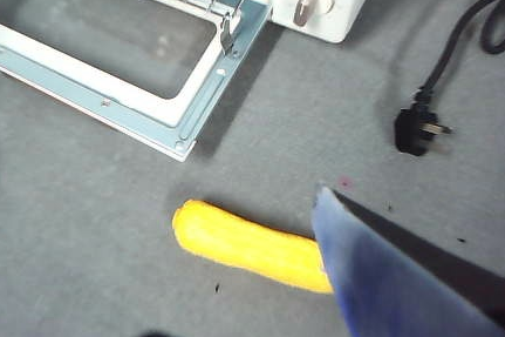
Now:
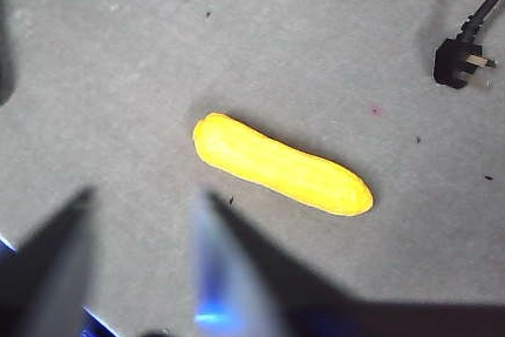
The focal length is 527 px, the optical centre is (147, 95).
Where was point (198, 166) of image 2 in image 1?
[181, 255]
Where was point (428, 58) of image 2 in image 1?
[388, 128]
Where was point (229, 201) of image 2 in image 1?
[214, 288]
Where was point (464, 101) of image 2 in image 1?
[428, 167]
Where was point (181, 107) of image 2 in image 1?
[158, 196]
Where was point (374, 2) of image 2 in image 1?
[330, 79]
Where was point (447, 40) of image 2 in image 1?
[402, 110]
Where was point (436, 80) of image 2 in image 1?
[398, 149]
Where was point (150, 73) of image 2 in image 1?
[126, 164]
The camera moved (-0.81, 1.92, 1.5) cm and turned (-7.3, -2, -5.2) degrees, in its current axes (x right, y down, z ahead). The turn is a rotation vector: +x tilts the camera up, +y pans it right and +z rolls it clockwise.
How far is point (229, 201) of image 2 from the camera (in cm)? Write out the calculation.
Same point in image 1: (214, 288)
Lens distortion: small
Corrected for the turn = (214, 288) rotated by (7.3, 2, 5.2) degrees = (216, 221)
Shift in y = 221 - 201 = 20 px
Pixels from centre = 221 - 95 = 126 px
Depth = (focal length * move down - pixels from centre * move ahead) / shift = (527 * 1.92 - 126 * 1.5) / 20 = (1011.84 - 189) / 20 = 822.84 / 20 = 41.1 cm
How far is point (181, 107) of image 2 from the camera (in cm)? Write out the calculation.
Same point in image 1: (158, 196)
Lens distortion: small
Corrected for the turn = (158, 196) rotated by (7.3, 2, 5.2) degrees = (170, 129)
Shift in y = 129 - 107 = 22 px
Pixels from centre = 129 - 95 = 34 px
Depth = (focal length * move down - pixels from centre * move ahead) / shift = (527 * 1.92 - 34 * 1.5) / 22 = (1011.84 - 51) / 22 = 960.84 / 22 = 43.7 cm
